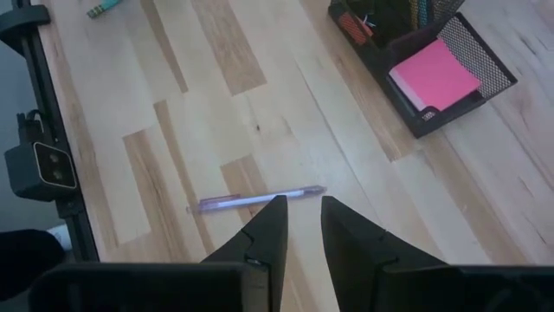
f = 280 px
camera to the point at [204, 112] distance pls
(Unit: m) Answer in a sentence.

It's about 0.324 metres away.

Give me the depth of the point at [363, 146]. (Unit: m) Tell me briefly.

0.322 metres, roughly.

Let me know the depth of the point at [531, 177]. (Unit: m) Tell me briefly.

Maybe 0.321 metres.

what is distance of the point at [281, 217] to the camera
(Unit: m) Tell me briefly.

Approximately 0.085 metres.

